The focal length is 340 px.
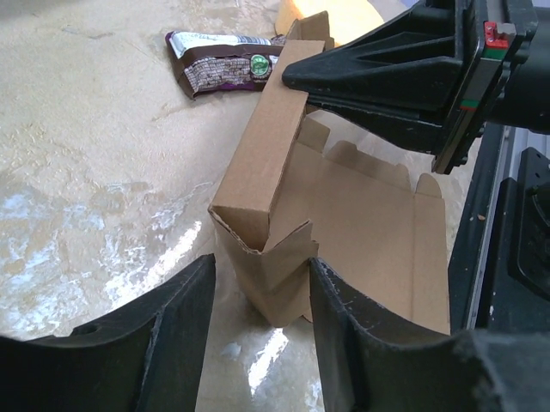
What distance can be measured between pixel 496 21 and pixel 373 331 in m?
0.14

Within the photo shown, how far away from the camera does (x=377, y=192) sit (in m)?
0.27

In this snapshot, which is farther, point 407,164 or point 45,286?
point 407,164

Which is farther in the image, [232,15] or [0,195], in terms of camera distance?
[232,15]

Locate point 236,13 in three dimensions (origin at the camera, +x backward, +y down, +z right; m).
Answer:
(-0.314, -0.185, -0.041)

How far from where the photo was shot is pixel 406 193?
0.922 ft

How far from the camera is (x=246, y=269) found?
13.4 cm

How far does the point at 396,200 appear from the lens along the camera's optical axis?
27.2cm

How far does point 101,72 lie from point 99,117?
3.9cm

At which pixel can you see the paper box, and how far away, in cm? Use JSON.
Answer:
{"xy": [361, 232], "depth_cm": 24.3}

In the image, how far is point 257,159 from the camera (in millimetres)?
136

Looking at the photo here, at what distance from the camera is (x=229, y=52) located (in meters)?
0.25

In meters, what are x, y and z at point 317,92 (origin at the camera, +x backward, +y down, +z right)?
(-0.167, -0.058, 0.019)

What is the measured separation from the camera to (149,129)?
217 mm

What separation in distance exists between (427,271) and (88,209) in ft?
0.75

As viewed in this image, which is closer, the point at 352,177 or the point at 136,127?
the point at 136,127

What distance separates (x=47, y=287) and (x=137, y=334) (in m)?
0.12

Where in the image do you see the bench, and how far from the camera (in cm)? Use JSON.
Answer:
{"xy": [103, 146], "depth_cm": 19.9}

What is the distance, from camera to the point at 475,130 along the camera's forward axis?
158mm
